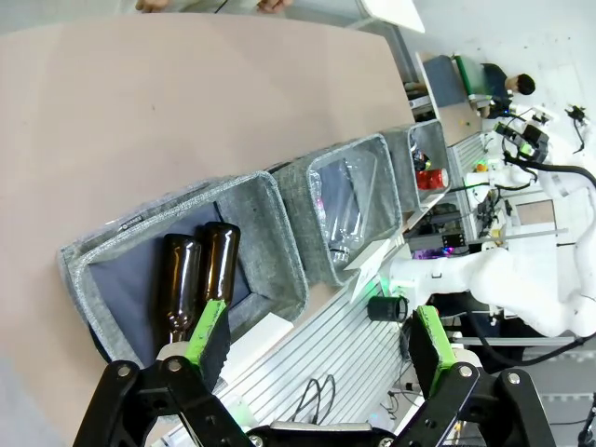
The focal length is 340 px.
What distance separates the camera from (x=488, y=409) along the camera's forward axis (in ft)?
0.277

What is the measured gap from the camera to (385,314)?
0.771 metres

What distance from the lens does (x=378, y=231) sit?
2.267 ft

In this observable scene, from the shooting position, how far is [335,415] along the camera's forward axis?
2.125 feet

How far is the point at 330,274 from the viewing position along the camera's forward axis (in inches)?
19.78

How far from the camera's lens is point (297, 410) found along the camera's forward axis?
1.889ft
